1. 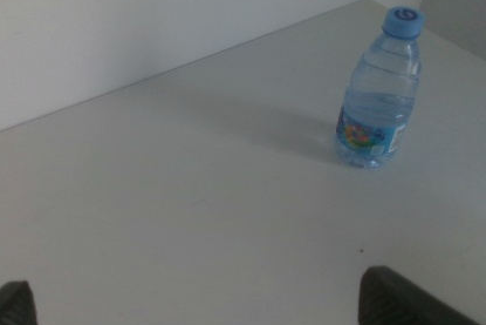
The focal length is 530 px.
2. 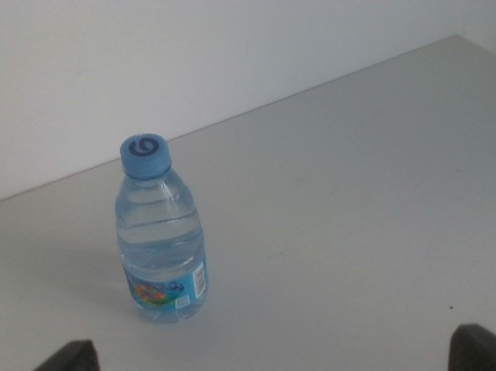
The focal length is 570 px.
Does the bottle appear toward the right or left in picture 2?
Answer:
left
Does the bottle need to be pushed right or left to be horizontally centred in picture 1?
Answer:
left
